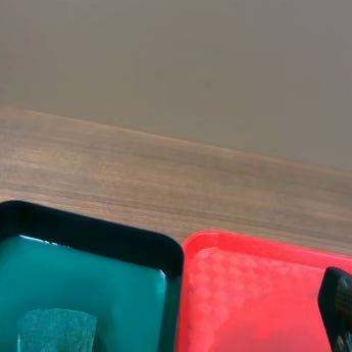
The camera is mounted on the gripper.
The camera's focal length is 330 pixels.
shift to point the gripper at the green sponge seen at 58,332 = left: 66 millimetres and down: 126 millimetres
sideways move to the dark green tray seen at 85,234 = left: 69 millimetres
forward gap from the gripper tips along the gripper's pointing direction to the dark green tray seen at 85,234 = 193 millimetres
